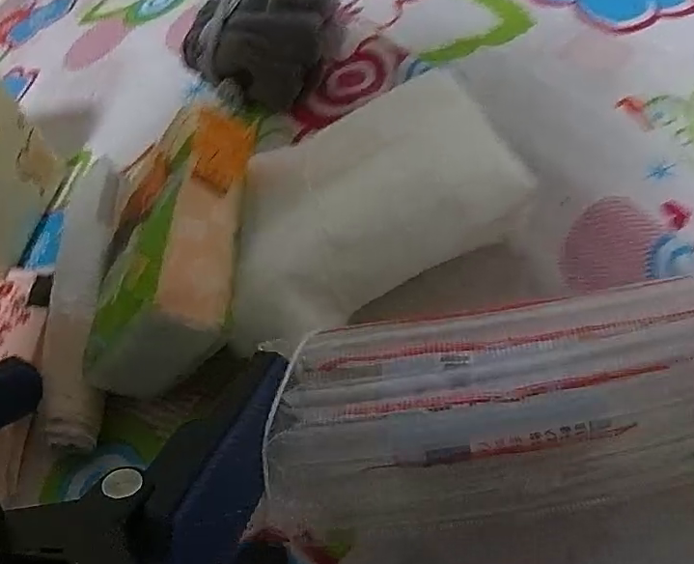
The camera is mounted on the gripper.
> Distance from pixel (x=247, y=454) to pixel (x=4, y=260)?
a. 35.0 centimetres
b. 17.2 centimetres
b.
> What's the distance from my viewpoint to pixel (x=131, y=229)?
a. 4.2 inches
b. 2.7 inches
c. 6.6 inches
c.
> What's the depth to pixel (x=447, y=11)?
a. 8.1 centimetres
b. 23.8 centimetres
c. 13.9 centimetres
b.
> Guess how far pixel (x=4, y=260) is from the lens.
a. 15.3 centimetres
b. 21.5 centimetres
b.
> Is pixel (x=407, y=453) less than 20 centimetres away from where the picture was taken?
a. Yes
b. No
a.
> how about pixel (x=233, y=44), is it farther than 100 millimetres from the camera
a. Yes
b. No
a.
